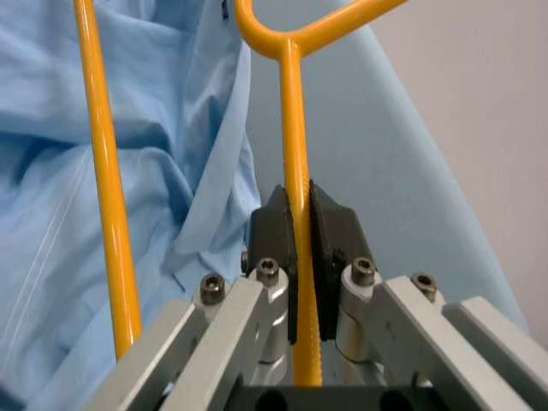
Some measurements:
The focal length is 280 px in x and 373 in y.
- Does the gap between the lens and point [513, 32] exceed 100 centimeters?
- no
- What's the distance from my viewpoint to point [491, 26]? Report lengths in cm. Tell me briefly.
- I'd say 60.7 centimeters.
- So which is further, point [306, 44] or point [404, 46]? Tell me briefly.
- Farther: point [404, 46]
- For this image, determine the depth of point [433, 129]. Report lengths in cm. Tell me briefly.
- 67.1 centimeters from the camera.
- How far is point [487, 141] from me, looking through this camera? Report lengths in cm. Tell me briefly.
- 62.6 centimeters.
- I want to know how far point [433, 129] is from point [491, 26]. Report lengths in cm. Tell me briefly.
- It comes to 19.0 centimeters.
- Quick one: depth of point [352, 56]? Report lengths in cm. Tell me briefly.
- The depth is 62.9 centimeters.
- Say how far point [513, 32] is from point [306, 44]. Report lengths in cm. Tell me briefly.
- ~69.6 centimeters
